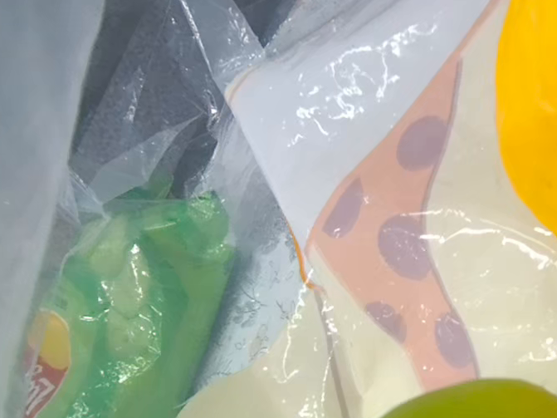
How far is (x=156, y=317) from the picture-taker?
1.058 feet

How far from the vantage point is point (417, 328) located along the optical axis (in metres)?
0.15

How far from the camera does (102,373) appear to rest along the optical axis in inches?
12.86

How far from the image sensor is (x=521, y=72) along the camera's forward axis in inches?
3.11

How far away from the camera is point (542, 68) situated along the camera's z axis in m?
0.07

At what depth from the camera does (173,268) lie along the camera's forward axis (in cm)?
32.7

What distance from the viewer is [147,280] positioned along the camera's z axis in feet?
1.07

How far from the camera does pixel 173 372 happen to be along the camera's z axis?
324mm

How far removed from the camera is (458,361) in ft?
0.44

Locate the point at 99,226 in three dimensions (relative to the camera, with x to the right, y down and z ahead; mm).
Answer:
(-95, 13, 373)
